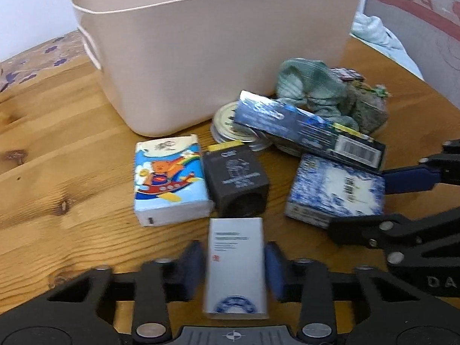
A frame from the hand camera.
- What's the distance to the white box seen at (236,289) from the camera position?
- 4.9 inches
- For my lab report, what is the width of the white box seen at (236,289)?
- 1.1 inches
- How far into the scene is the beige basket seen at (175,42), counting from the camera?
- 6.5 inches
